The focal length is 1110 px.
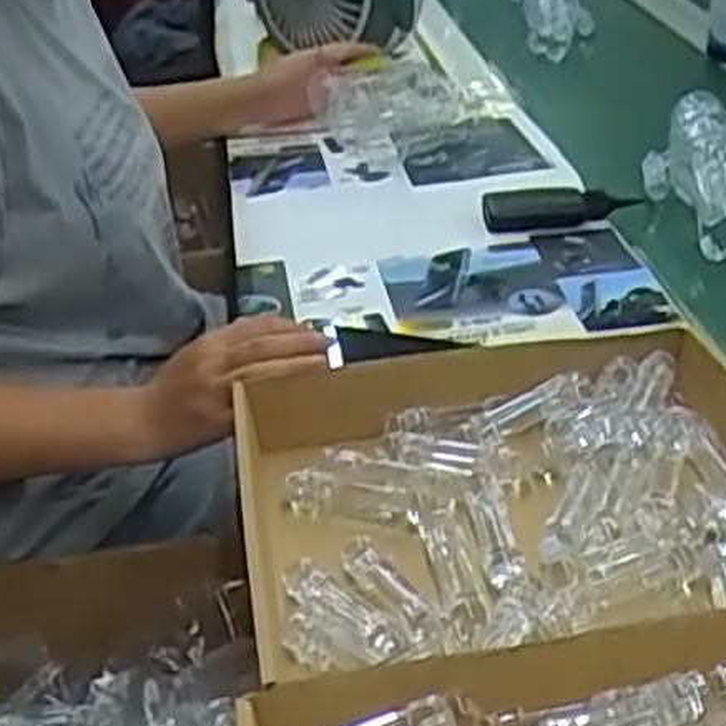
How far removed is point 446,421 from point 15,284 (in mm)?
374

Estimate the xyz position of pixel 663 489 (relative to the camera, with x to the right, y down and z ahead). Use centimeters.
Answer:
(17.8, 7.4, 63.9)

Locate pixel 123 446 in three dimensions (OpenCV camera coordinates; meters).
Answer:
(-0.166, 0.059, 0.791)

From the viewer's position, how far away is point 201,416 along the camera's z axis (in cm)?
78.3

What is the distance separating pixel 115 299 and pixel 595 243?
1.364 ft

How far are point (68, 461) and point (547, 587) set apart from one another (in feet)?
1.263

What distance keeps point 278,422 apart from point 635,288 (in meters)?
0.345

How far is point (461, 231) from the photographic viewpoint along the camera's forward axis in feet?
3.613

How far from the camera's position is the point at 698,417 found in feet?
2.240

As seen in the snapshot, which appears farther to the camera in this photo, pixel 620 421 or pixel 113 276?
pixel 113 276

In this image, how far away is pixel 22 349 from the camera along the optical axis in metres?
0.939

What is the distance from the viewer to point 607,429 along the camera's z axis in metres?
0.675

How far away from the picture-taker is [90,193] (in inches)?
36.77

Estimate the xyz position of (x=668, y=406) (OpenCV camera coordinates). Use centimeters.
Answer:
(19.3, 2.7, 68.7)

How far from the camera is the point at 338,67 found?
1.315 meters

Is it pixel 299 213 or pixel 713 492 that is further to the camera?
pixel 299 213

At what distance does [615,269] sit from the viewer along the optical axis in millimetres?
917

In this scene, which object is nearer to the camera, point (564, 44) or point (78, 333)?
point (78, 333)

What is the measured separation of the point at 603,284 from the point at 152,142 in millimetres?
437

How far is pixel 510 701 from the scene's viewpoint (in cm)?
48.8

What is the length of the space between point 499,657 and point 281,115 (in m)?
0.928

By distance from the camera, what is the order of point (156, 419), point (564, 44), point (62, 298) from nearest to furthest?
point (156, 419) < point (62, 298) < point (564, 44)

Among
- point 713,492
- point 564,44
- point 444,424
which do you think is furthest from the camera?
point 564,44
